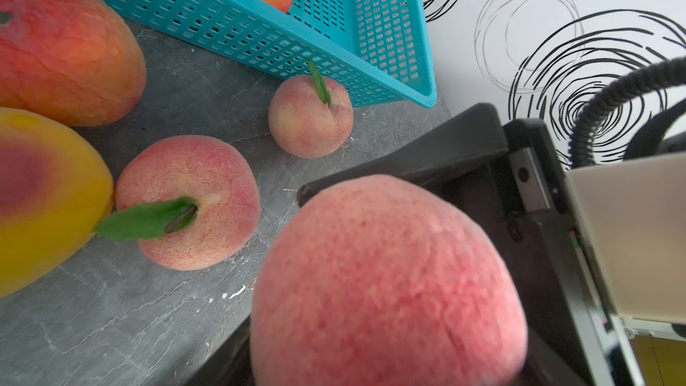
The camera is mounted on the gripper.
The distance separating the pink peach near column 311, row 127 from the fingertips is 179mm.
The fingertips will meet the red-orange peach near column 388, row 315 after a gripper-frame move of 2mm right, 37mm up and 26mm back.
